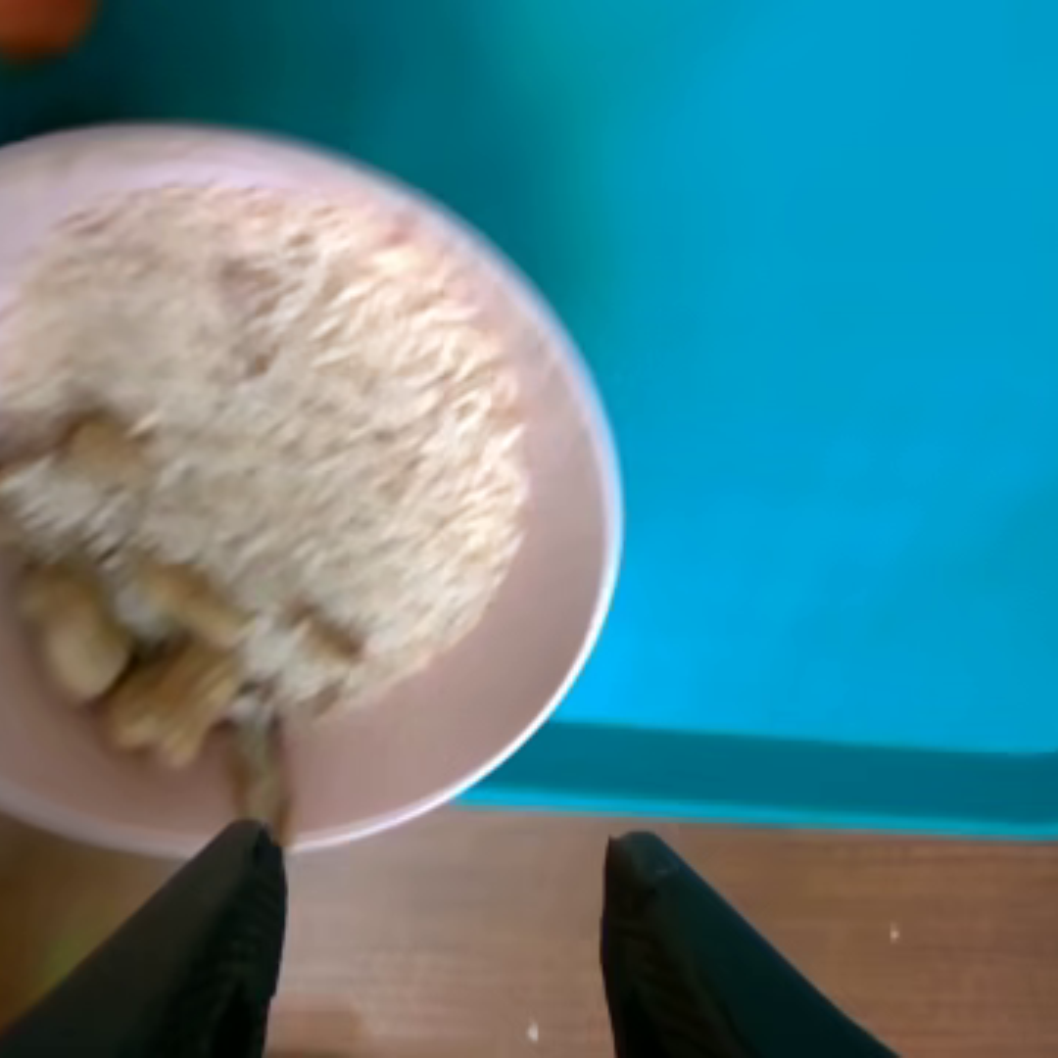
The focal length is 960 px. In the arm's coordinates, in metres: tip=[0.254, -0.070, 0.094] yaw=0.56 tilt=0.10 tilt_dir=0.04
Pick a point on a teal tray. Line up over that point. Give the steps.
Teal tray: pixel (950, 245)
Spot straight below the gripper: (404, 515)
Error right in the picture ≈ 0.100 m
Error up in the picture ≈ 0.039 m
Picture right, in the arm's axes = (cos(yaw), sin(yaw)) = (cos(0.56), sin(0.56)) = (0.847, 0.531)
Picture up, in the arm's axes = (-sin(yaw), cos(yaw)) = (-0.531, 0.847)
Move = error right × picture right + error up × picture up = 0.100 × (0.847, 0.531) + 0.039 × (-0.531, 0.847) = (0.064, 0.086) m
Target = tip + move = (0.254, -0.070) + (0.064, 0.086) = (0.318, 0.016) m
Distance to move = √(0.064² + 0.086²) = 0.107 m
Lined up to begin with (within 0.02 m)? 0.107 ≥ 0.02, so no
